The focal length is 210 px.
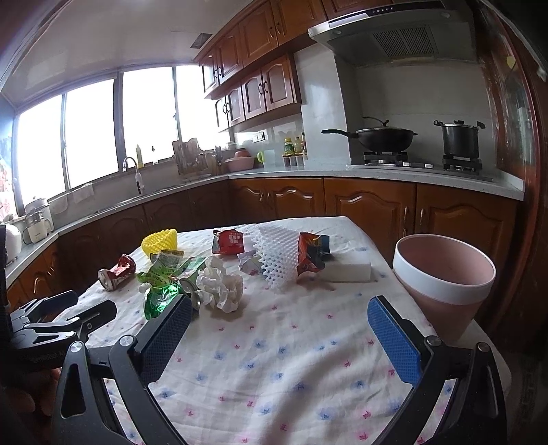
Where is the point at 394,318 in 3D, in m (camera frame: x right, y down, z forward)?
(0.053, 0.038, 0.081)

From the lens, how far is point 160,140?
174.9 cm

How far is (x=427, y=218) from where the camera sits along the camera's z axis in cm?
68.5

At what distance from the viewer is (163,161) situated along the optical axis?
1658mm

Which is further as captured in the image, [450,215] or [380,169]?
[380,169]

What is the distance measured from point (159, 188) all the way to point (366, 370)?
1951mm

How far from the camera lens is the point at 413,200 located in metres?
0.704

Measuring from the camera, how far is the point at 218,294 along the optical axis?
27.4cm

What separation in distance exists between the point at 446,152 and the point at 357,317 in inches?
38.89

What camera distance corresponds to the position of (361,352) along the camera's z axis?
18.4 cm

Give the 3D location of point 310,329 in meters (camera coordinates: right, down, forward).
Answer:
(0.039, 0.113, 0.232)

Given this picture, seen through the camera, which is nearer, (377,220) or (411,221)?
(411,221)

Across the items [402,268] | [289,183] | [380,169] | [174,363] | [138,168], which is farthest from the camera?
[138,168]

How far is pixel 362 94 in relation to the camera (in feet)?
3.700

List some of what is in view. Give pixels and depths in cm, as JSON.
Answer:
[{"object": "pink bin", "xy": [445, 282], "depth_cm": 20.7}, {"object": "orange wrapper", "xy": [310, 255], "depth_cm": 30.4}, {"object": "white foam block", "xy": [349, 269], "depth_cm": 30.3}, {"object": "tissue", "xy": [219, 288], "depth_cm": 26.9}]

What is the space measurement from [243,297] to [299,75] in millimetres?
1497

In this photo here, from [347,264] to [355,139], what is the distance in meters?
1.115

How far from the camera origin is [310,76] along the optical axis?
1.111m
